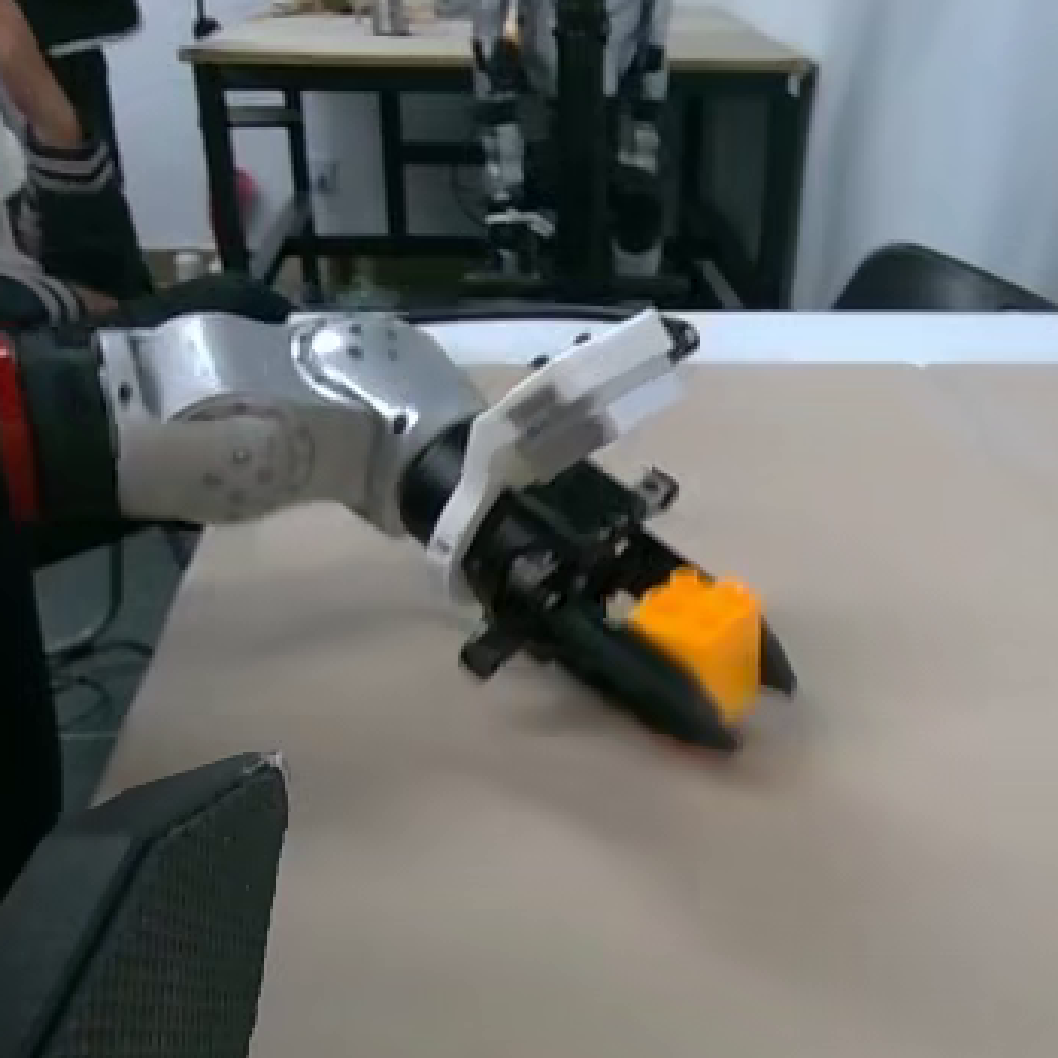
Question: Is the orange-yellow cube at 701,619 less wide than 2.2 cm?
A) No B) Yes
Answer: A

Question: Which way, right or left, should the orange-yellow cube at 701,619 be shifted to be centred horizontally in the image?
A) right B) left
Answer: B

